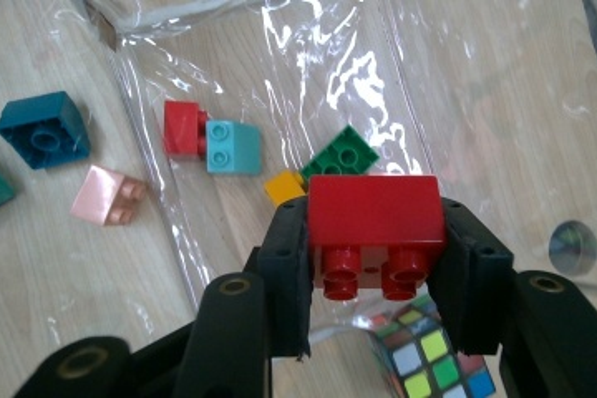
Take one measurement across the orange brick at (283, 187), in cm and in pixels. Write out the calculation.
Physical span ≈ 2.4 cm
Edges: (267, 196), (301, 179)
Apparent span = √((301 - 267)² + (196 - 179)²) = 38 px
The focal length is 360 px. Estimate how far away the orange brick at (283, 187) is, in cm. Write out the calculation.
Distance from the camera = focal length × physical span / apparent span = 360 × 2.4 / 38 = 22.7 cm
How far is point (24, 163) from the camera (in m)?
0.222
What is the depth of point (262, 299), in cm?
6.5
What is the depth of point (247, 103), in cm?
25.2
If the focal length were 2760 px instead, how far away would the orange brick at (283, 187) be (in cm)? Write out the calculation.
Distance from the camera = focal length × physical span / apparent span = 2760 × 2.4 / 38 = 174.3 cm
